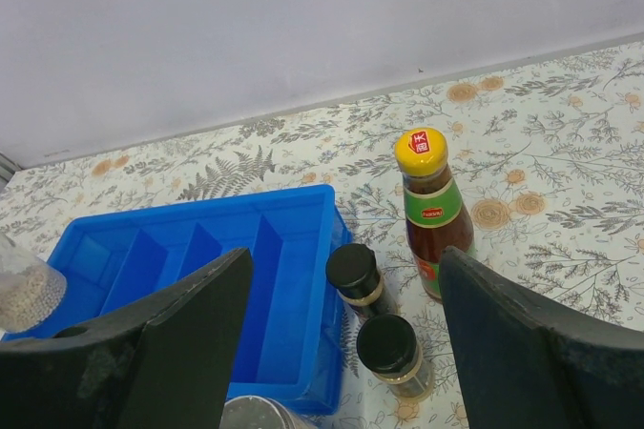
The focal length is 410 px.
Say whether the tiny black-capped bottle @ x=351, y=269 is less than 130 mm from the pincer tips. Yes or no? No.
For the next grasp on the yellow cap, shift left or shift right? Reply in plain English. right
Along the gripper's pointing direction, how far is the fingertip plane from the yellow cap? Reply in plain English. Approx. 110 mm.
